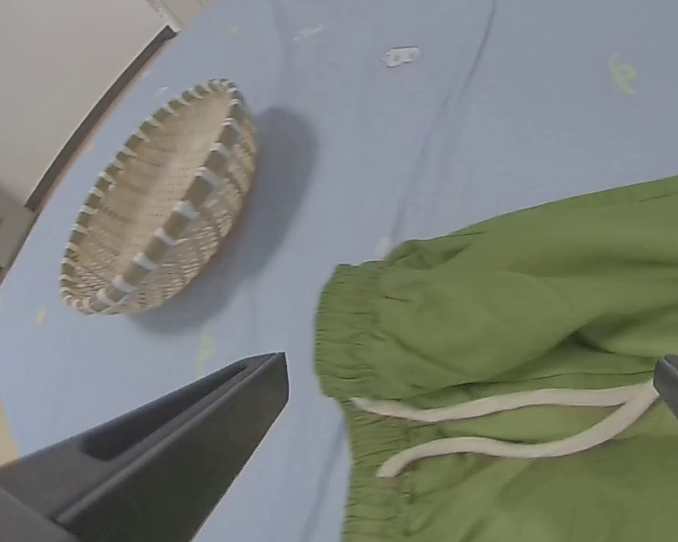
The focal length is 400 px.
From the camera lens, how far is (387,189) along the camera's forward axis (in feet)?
1.06

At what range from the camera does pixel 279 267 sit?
1.170 feet

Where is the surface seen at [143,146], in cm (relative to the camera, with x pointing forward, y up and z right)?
(51.6, 14.9, -26.5)

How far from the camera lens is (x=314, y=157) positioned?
395mm

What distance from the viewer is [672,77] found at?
0.680ft

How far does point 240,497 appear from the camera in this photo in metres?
0.29

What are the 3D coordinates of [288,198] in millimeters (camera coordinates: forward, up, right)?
(388, 67, -49)

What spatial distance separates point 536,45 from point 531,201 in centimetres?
17.6

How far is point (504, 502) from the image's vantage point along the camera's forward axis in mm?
162

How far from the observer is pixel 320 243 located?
34.1 cm

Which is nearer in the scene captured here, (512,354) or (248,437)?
(248,437)

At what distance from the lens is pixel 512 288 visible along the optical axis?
167mm

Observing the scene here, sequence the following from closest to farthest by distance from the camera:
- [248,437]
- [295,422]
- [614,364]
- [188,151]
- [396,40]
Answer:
1. [248,437]
2. [614,364]
3. [295,422]
4. [396,40]
5. [188,151]

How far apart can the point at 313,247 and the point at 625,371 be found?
0.25 metres

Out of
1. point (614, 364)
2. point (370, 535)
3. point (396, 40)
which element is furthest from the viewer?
point (396, 40)

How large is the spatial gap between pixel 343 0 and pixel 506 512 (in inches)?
25.94

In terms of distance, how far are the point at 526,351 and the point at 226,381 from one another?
0.12 m

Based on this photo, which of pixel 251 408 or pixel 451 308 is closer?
pixel 251 408

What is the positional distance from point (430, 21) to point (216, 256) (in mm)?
349

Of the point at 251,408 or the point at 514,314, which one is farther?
the point at 514,314

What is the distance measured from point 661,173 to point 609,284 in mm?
116

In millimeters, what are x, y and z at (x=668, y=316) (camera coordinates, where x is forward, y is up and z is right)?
(144, -29, 144)

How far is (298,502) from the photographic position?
26.4cm
